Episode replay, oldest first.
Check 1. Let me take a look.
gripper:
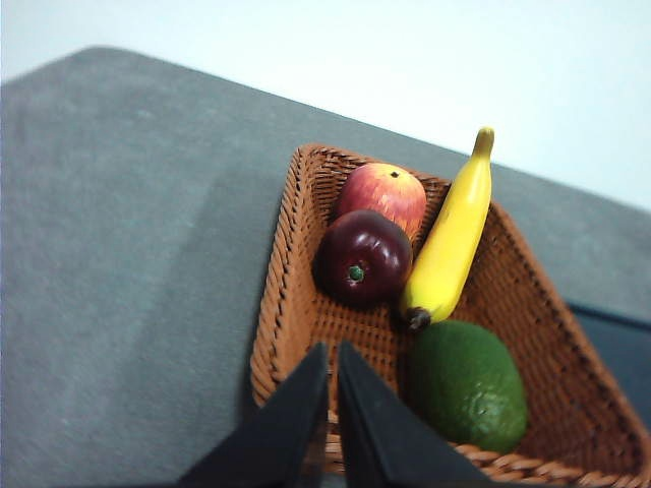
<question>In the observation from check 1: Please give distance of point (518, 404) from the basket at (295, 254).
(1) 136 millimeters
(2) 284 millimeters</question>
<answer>(1) 136 millimeters</answer>
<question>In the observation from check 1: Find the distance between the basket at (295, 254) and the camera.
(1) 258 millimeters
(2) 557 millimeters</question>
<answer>(1) 258 millimeters</answer>
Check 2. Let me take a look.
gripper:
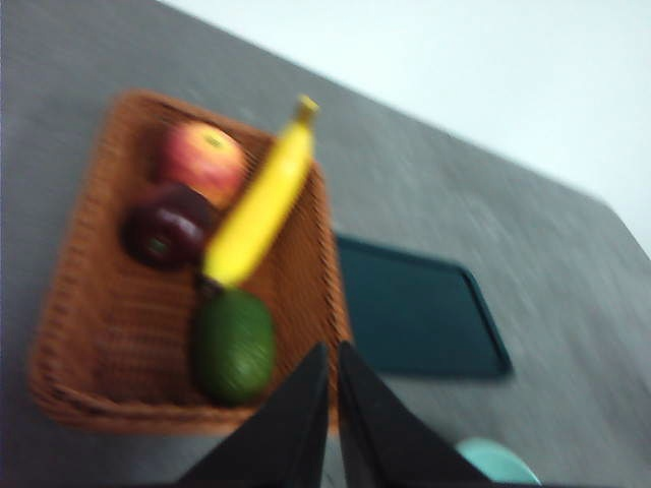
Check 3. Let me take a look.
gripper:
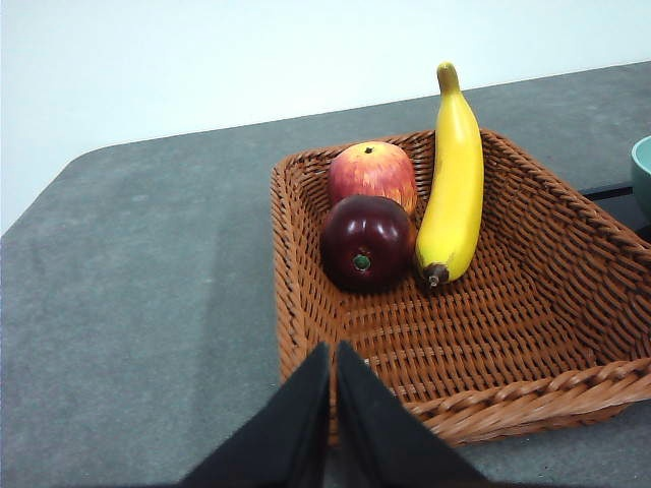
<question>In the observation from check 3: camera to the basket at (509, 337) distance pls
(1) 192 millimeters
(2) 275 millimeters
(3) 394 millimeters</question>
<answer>(2) 275 millimeters</answer>
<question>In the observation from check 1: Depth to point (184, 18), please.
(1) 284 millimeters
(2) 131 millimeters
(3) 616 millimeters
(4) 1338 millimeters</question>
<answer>(3) 616 millimeters</answer>
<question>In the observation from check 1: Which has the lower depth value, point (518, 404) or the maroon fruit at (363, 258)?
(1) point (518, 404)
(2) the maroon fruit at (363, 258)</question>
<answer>(1) point (518, 404)</answer>
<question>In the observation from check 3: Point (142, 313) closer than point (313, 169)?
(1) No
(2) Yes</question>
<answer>(2) Yes</answer>
